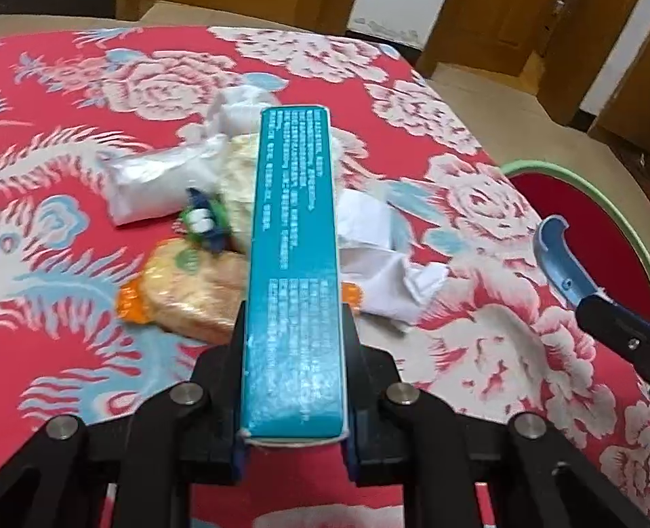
Checking the point at (209, 93) against the point at (227, 219), the one with less depth is the point at (227, 219).
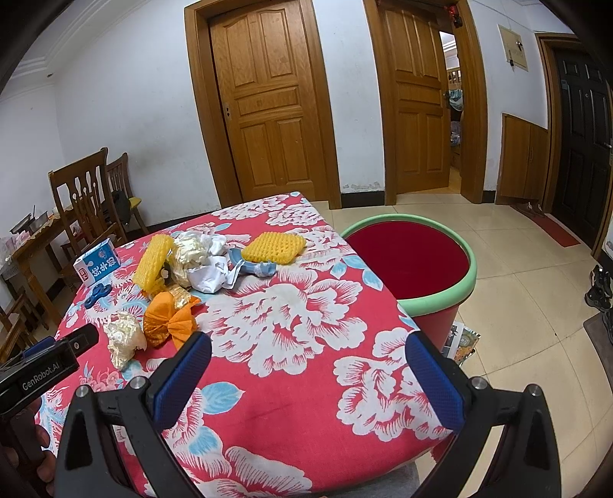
Checking the point at (120, 207) against the point at (201, 283), the one with less depth is the point at (201, 283).
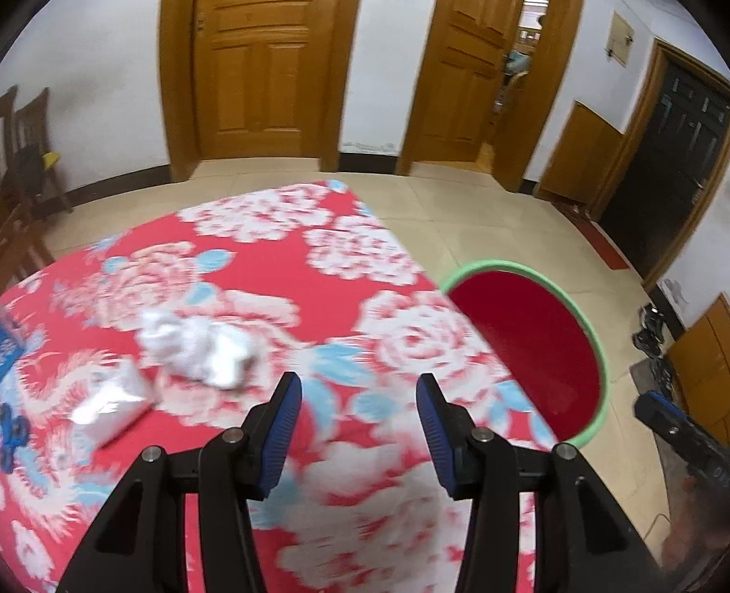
Checking the point at (127, 247) against the point at (557, 212), the one with less depth is the point at (127, 247).
